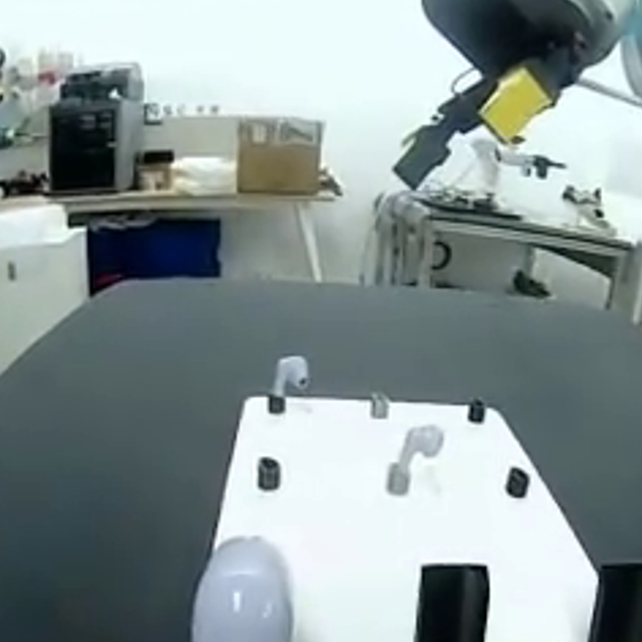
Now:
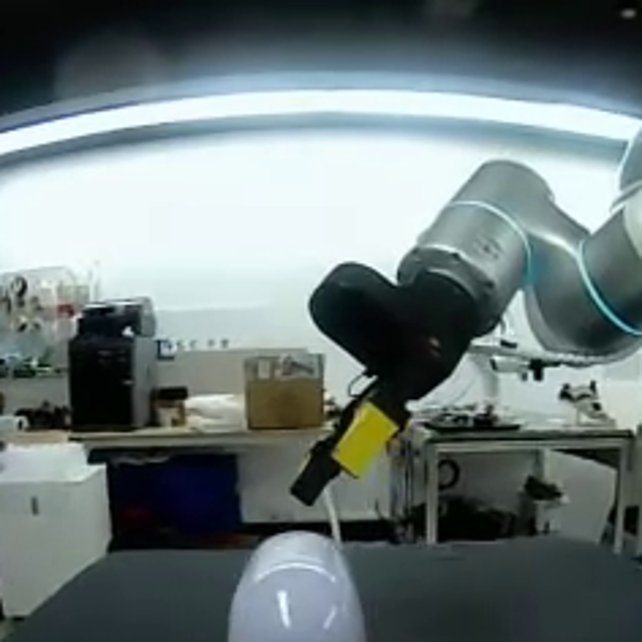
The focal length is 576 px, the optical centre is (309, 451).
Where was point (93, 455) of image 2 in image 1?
[73, 219]
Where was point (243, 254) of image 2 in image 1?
[241, 22]
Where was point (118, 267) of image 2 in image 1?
[104, 34]
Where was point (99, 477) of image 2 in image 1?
[78, 240]
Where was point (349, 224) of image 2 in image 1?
[357, 1]
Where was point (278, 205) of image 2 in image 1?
out of view
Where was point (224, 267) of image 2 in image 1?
[219, 34]
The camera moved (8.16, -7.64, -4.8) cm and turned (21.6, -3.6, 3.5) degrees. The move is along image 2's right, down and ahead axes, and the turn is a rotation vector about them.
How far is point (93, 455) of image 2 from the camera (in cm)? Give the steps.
Match in image 1: (73, 219)
Lens distortion: too large to triangulate
Depth by eye ~ 280.9 cm
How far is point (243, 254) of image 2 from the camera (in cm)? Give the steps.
Match in image 1: (241, 22)
Lens distortion: too large to triangulate
Depth by eye ~ 306.3 cm
